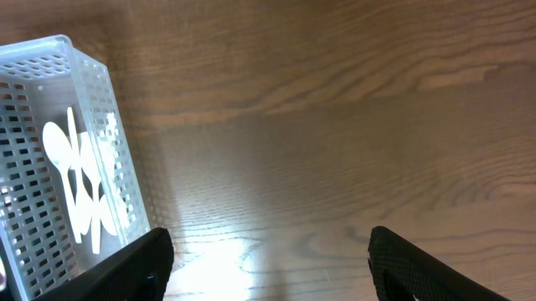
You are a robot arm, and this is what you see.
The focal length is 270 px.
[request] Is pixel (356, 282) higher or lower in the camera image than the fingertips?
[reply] lower
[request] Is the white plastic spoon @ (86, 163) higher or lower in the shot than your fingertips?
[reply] higher
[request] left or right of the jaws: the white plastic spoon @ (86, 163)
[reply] left
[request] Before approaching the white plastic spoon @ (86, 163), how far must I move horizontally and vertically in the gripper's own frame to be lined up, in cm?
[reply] left by 23.8 cm, down by 9.4 cm
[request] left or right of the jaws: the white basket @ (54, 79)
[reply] left
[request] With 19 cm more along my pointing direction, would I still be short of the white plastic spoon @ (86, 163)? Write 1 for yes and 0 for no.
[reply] 1
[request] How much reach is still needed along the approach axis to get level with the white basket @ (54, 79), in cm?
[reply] 28.3 cm
